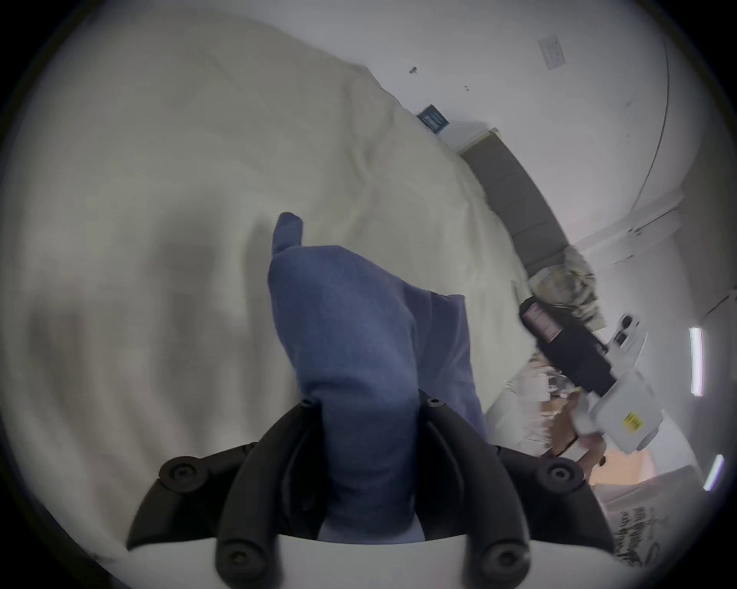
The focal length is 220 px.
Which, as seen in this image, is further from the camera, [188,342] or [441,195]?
[441,195]

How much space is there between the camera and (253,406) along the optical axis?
0.095 metres

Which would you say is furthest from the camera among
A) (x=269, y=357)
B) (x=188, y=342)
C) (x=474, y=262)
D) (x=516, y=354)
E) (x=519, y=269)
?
(x=519, y=269)

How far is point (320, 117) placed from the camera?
21.5 centimetres

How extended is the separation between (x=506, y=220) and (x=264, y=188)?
3.546 feet

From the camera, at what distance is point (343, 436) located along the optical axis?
0.075 m

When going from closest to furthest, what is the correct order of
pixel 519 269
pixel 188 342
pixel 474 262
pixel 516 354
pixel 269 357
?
1. pixel 188 342
2. pixel 269 357
3. pixel 474 262
4. pixel 516 354
5. pixel 519 269

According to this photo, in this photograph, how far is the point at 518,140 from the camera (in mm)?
986

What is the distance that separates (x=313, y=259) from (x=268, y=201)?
7.5 cm

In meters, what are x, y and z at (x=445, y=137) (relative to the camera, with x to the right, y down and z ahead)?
(0.456, -0.937, 1.030)

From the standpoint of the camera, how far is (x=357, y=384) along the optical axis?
3.31 inches

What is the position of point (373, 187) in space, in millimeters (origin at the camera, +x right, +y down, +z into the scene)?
(6, -129, 241)

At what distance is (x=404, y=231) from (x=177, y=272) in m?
0.233

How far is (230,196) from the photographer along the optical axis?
0.381 feet

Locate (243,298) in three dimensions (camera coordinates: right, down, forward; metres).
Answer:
(-0.070, 0.002, 0.109)

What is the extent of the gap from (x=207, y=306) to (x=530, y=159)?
191.1 cm

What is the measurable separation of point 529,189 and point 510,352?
849 millimetres

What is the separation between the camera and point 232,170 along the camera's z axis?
120 mm

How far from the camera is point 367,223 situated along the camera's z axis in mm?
209

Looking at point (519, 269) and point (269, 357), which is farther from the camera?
point (519, 269)

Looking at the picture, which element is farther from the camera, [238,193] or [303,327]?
[238,193]

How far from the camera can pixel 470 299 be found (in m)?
0.340

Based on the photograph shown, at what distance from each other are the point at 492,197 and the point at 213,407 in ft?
4.033
